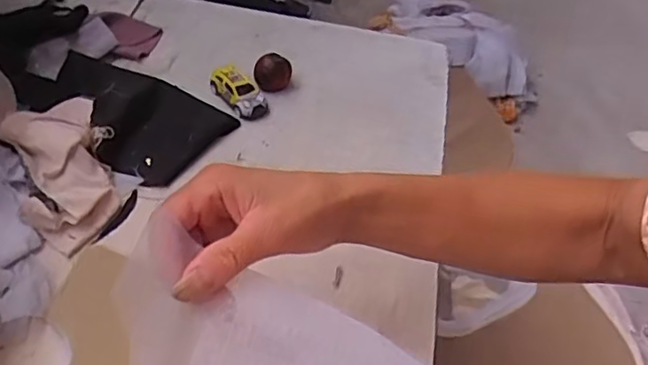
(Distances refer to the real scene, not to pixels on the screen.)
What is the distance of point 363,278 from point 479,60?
33.37 inches

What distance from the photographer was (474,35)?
1.217 m

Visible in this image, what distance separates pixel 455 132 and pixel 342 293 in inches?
31.18

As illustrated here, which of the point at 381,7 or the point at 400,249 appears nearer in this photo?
the point at 400,249

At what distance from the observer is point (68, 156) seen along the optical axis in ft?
1.545

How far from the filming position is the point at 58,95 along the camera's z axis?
0.539 metres

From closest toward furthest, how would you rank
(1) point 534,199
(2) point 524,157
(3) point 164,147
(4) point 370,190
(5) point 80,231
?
(4) point 370,190
(1) point 534,199
(5) point 80,231
(3) point 164,147
(2) point 524,157

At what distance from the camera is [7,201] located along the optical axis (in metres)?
0.454

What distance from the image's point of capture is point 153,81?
57.0 cm

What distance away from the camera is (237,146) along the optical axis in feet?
1.755

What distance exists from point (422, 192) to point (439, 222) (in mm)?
21

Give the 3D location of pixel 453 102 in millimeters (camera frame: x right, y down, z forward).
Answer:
(248, -156, 1215)

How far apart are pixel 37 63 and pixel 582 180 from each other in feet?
1.551

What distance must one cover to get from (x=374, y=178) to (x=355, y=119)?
214mm

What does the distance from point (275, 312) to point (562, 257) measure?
0.636 feet

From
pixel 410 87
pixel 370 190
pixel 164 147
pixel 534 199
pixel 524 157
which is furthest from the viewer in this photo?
pixel 524 157

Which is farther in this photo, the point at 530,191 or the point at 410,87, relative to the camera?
the point at 410,87

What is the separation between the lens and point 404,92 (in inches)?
24.26

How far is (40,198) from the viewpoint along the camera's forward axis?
450 millimetres

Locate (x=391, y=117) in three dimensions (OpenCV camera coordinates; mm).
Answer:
(64, -62, 593)

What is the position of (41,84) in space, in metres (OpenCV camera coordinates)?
(-0.263, -0.091, 0.550)

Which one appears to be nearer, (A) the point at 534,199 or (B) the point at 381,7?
(A) the point at 534,199

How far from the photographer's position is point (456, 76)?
3.961 feet
